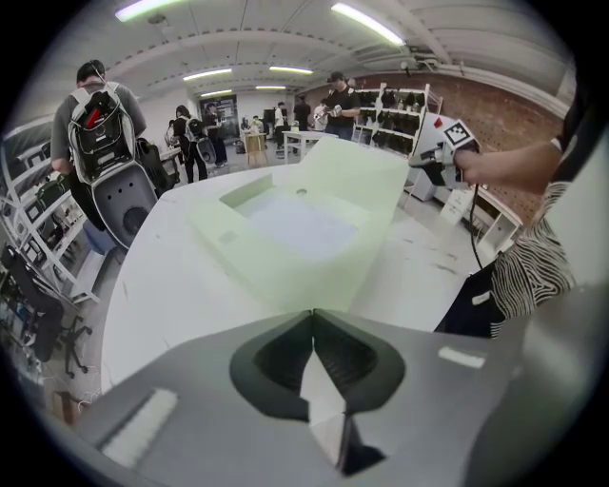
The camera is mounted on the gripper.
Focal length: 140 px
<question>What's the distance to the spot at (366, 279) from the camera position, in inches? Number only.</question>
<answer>7.9</answer>
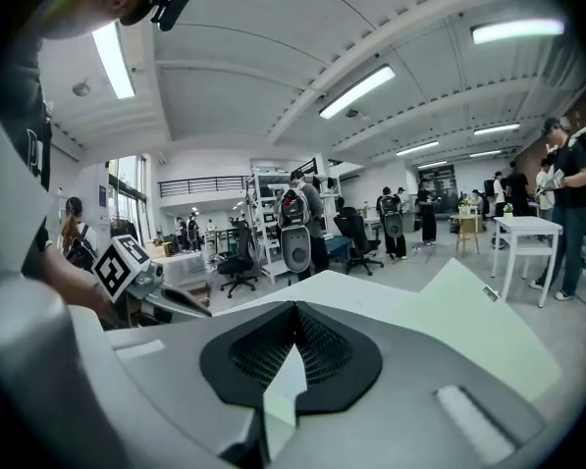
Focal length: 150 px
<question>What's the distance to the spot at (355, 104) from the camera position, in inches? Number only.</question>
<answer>75.5</answer>
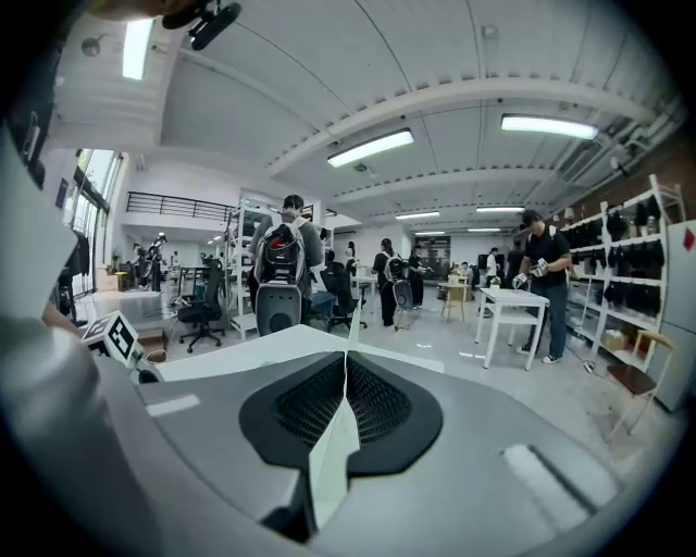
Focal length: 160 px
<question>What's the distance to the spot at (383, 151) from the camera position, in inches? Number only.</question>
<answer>88.5</answer>
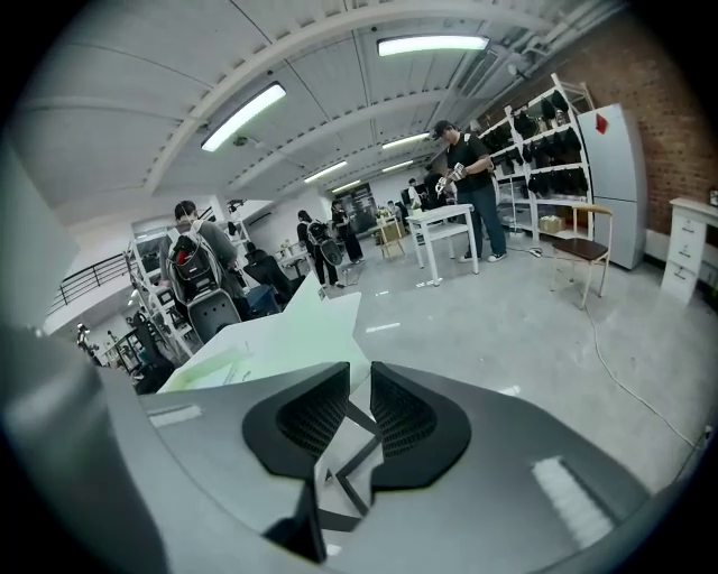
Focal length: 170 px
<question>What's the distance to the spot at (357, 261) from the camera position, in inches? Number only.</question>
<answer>159.8</answer>
